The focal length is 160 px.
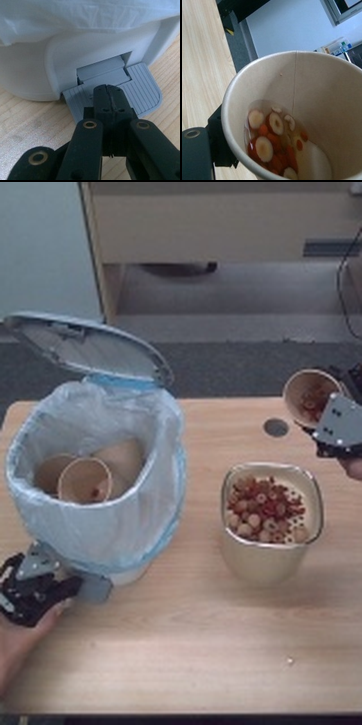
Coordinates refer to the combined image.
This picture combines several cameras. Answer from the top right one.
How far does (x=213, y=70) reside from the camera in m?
0.454

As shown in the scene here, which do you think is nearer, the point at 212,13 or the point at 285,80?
the point at 285,80

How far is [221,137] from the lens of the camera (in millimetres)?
74

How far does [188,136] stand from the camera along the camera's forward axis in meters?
0.066

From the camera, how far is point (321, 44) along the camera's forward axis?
1.405 metres

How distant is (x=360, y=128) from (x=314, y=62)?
46mm

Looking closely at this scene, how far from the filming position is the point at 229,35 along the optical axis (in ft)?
5.529

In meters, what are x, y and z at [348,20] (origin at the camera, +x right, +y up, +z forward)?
(0.623, 0.567, 1.277)

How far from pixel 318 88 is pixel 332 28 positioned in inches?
56.41

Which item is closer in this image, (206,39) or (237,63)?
(206,39)

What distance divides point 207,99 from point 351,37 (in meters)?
1.394

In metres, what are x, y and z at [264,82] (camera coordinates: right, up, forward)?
(-0.004, 0.004, 0.099)

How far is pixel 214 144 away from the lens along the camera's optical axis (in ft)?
0.244

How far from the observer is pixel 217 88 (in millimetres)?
441

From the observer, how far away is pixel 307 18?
147.2 cm

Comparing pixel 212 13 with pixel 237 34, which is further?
pixel 237 34

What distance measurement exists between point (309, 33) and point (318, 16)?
0.161 metres
